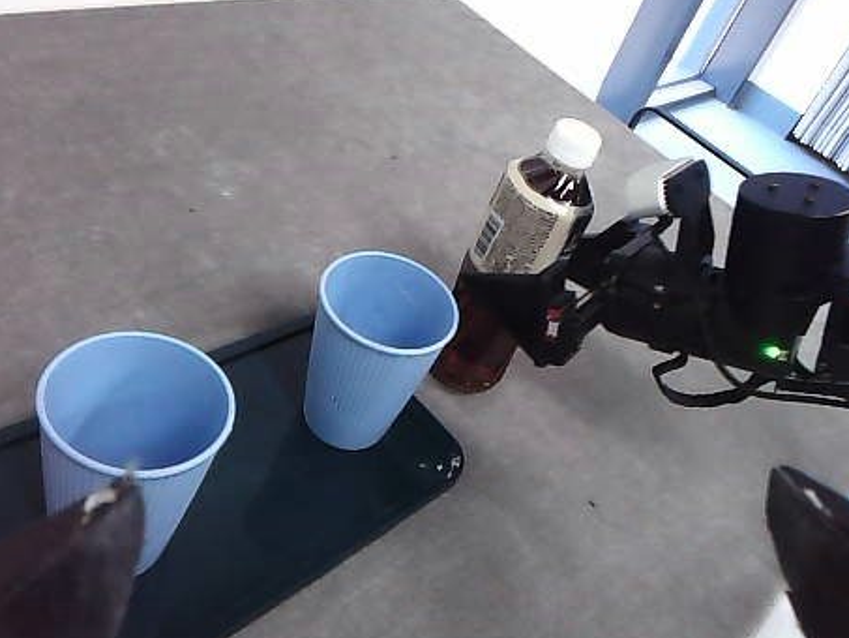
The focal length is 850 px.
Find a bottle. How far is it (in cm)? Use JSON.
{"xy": [542, 205], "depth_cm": 52.6}
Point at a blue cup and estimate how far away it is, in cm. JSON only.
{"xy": [141, 402], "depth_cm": 42.7}
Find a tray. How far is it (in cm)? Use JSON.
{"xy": [287, 505], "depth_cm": 49.7}
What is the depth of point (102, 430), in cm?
42.4
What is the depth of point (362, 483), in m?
0.527
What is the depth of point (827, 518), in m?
0.102
